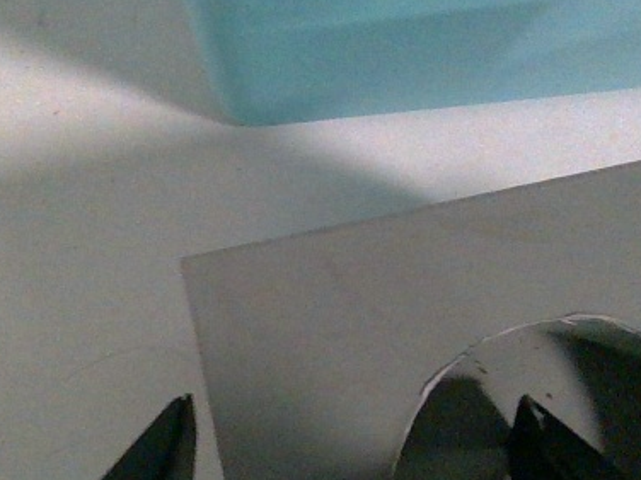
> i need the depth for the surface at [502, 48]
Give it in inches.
5.8 inches
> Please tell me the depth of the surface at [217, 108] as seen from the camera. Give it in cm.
18.2 centimeters
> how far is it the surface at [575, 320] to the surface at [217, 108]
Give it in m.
0.117 meters
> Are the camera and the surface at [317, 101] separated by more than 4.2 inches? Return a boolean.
true
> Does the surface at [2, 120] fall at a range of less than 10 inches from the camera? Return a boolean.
true
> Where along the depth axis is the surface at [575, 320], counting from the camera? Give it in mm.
96 millimeters
